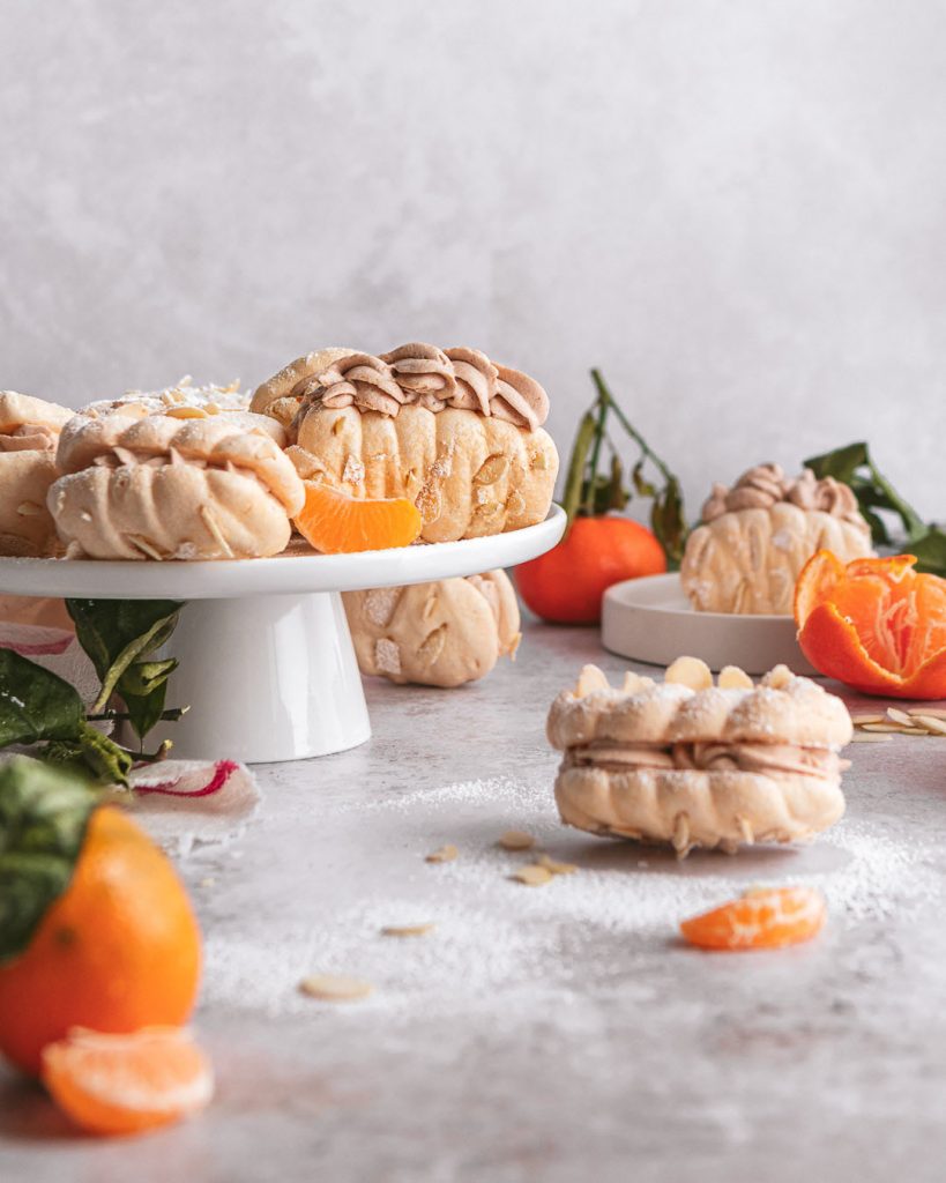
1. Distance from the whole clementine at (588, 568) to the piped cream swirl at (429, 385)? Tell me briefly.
Roughly 26.2 centimeters.
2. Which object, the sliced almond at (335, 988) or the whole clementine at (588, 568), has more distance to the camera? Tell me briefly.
The whole clementine, I'd say.
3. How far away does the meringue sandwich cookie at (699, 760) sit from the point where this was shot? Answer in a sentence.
The meringue sandwich cookie at (699, 760) sits about 59.3 centimeters away.
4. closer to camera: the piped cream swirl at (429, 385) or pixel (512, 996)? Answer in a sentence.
It's pixel (512, 996).
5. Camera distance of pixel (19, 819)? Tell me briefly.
Somewhere near 48.9 centimeters.
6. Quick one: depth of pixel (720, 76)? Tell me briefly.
Around 114.7 centimeters.
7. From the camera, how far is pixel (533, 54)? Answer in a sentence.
Its depth is about 113.1 centimeters.
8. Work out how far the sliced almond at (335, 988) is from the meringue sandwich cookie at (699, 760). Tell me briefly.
~11.4 centimeters
